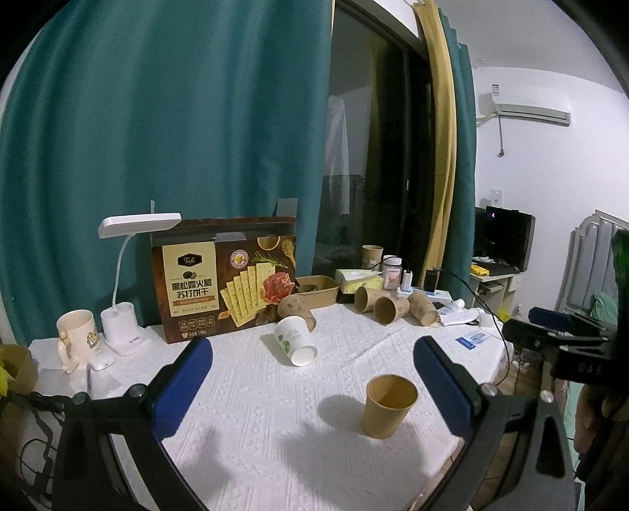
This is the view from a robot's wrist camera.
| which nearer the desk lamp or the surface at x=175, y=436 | the surface at x=175, y=436 |
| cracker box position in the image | x=224, y=283 |
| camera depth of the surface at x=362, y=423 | 11.8 inches |
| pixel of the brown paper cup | x=387, y=409 |
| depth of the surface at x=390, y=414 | 9.8 inches |
